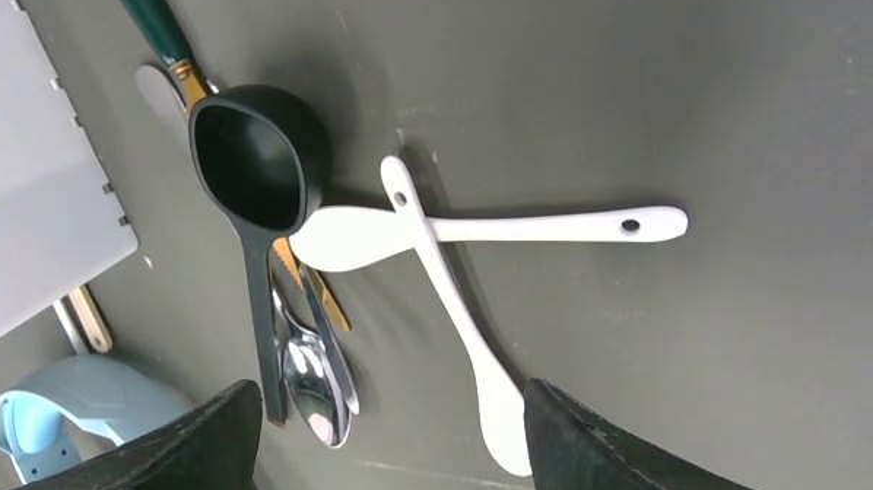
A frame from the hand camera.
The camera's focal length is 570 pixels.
Q1. How far is the metal spoon at (310, 379) from where the picture was taken? No need to be exact. Tell me briefly.
A1. 25 centimeters.

Q2. How far does the small white spoon at (498, 394) sit to either side of the jaws? No need to be exact. Tell me briefly.
A2. Approximately 4 centimeters right.

Q3. Relative to my fingertips, how far to the side is the metal spoon at (310, 379)? No need to be exact. Answer in a sentence.
A3. I'd say 4 centimeters left.

Q4. What's the along-axis gap between the gripper tips and the small white spoon at (498, 394)? No need to be exact. Tell me briefly.
A4. 3 centimeters ahead.

